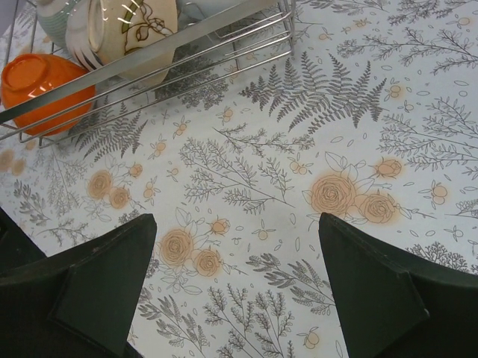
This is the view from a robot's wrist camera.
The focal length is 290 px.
(1) how much to nudge the hand left or right for the dish rack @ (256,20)
(in cm) Positive means right.
Solution: 2.2
(2) Distance, please: fingertips to the white patterned bowl @ (78,46). (in cm)
Solution: 35.5
(3) How far past the fingertips, in the pointing direction, is the dish rack (cm)?
Solution: 32.0
